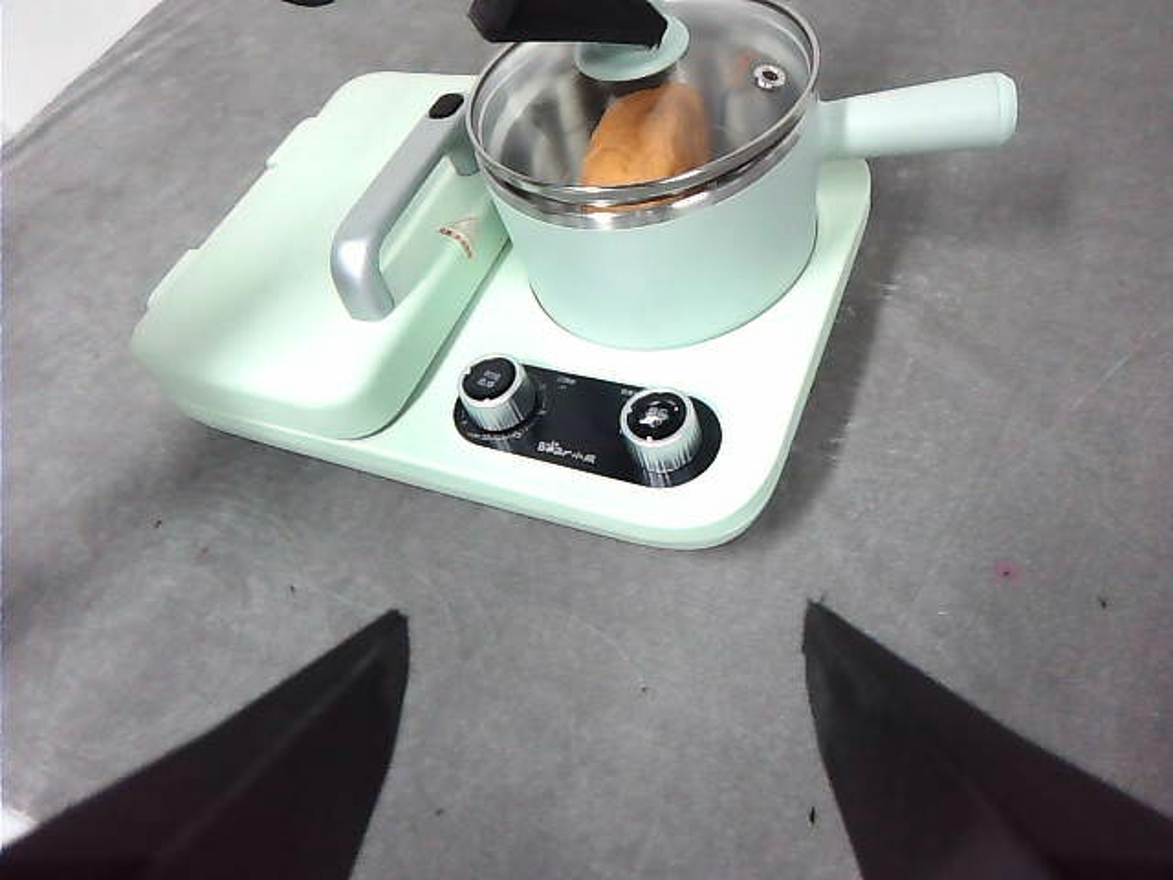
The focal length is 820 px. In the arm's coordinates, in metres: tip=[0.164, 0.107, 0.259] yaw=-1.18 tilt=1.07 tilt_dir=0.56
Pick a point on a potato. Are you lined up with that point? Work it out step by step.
Potato: pixel (647, 134)
Where the gripper would land, going straight down: below the picture
Gap right in the picture ≈ -0.006 m
Gap up in the picture ≈ 0.276 m
Picture right, in the arm's axes = (cos(yaw), sin(yaw)) = (cos(-1.18), sin(-1.18)) = (0.381, -0.925)
Picture up, in the arm's axes = (-sin(yaw), cos(yaw)) = (0.925, 0.381)
Move = gap right * picture right + gap up * picture up = -0.006 * (0.381, -0.925) + 0.276 * (0.925, 0.381) = (0.253, 0.111) m
New position = tip + move = (0.164, 0.107) + (0.253, 0.111) = (0.417, 0.218) m
Distance to move = sqrt(0.253^2 + 0.111^2) = 0.276 m
Lined up (within 0.02 m)? 0.276 >= 0.02, so no
